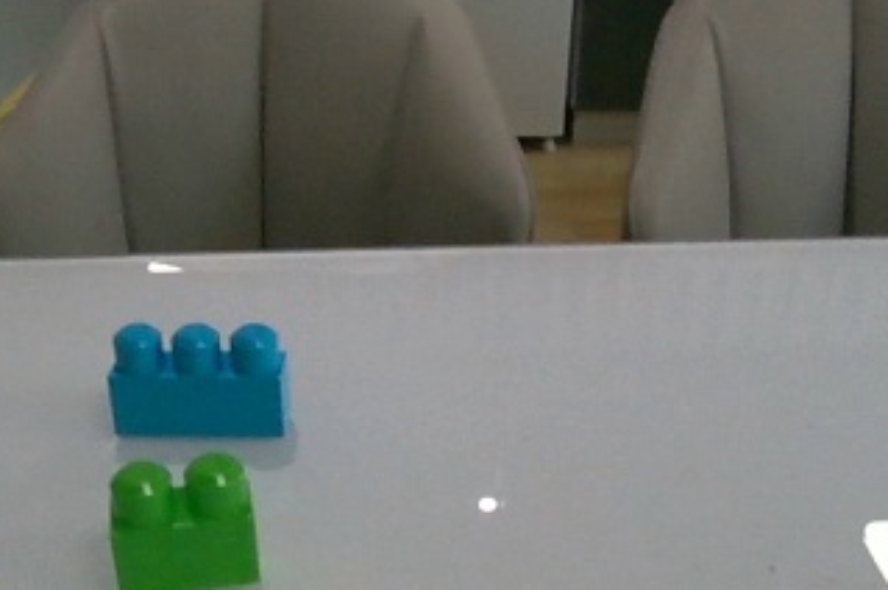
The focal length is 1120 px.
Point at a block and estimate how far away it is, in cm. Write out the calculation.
Position in the image: (199, 385)
Opposite edges: (109, 379), (288, 379)
Span in the image = 288 - 109 = 179 px
Physical span: about 9.6 cm
Distance from the camera = focal length * physical span / span in the image = 1120 * 9.6 / 179 = 60.1 cm
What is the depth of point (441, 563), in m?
0.524
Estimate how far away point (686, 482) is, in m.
0.578
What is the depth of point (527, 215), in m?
0.919
